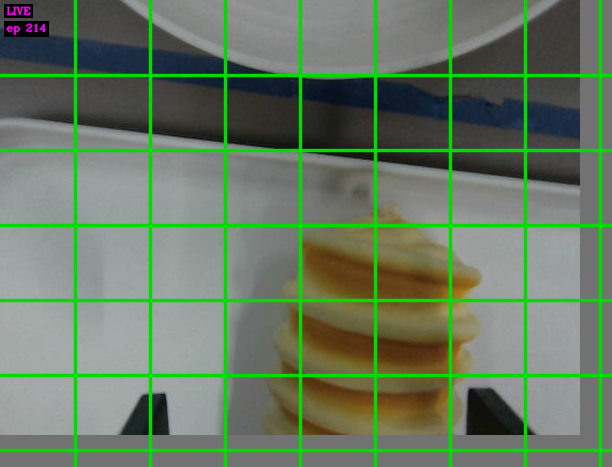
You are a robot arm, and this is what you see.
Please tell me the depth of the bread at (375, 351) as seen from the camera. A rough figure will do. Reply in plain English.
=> Roughly 14 centimeters from the viewpoint.
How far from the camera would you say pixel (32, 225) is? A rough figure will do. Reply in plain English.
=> Somewhere near 18 centimeters.
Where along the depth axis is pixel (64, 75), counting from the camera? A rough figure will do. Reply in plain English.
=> The camera is 17 centimeters from pixel (64, 75).
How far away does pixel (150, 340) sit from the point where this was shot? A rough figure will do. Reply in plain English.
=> It's 19 centimeters away.
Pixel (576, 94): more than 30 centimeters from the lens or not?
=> No.
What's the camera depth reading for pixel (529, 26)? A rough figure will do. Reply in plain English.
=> Maybe 17 centimeters.
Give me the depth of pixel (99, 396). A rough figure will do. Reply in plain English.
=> It's 20 centimeters away.
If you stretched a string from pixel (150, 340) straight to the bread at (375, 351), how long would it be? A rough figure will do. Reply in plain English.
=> ~9 centimeters
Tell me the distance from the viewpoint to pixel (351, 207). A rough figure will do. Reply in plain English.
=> 18 centimeters or so.
